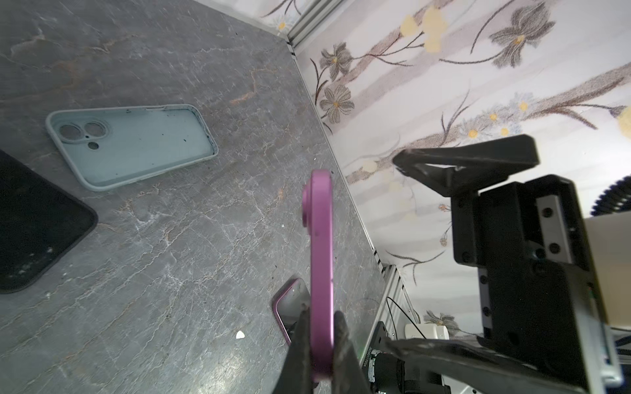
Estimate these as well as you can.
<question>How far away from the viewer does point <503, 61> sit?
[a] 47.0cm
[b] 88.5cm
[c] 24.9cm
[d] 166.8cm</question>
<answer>[a]</answer>
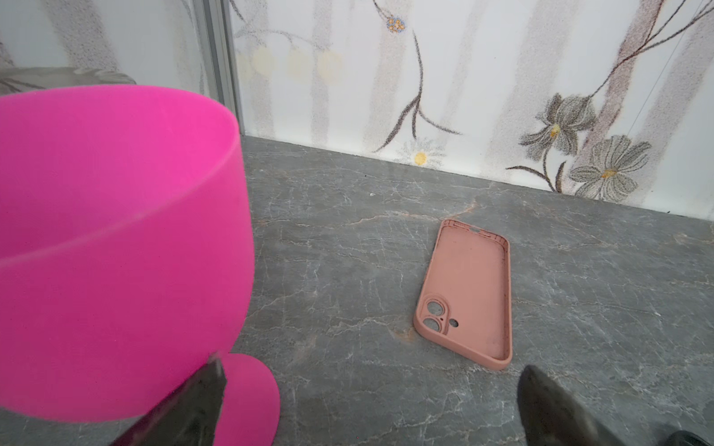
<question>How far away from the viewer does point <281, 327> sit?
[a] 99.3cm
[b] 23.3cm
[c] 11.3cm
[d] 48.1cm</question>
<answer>[b]</answer>
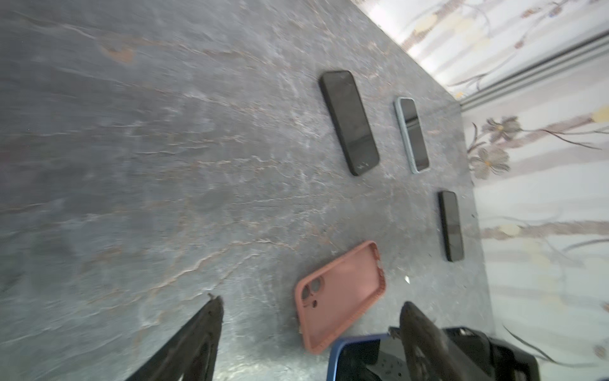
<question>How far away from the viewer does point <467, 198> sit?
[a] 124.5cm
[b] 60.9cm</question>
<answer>[b]</answer>
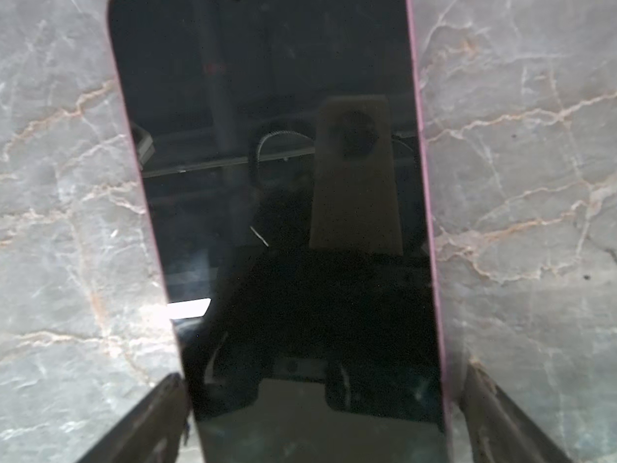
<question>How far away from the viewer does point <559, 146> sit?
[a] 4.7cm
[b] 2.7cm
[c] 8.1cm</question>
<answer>[c]</answer>
